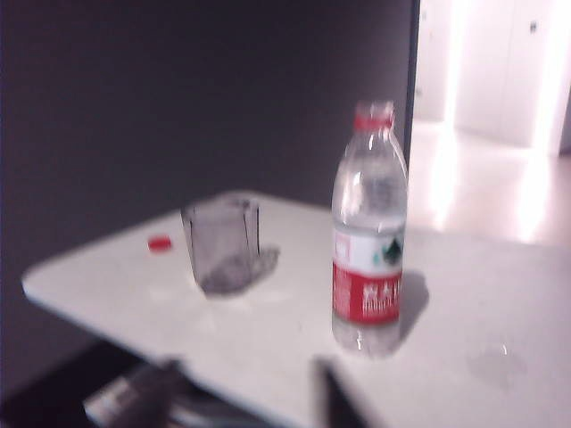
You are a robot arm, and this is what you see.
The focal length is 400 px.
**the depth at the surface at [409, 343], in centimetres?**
38.8

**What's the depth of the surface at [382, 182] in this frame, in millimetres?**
317

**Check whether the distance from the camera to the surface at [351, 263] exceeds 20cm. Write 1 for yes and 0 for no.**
1

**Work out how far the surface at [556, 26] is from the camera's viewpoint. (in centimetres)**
352.9

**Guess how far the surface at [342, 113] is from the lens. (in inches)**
72.7

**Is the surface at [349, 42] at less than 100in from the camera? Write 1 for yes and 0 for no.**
1

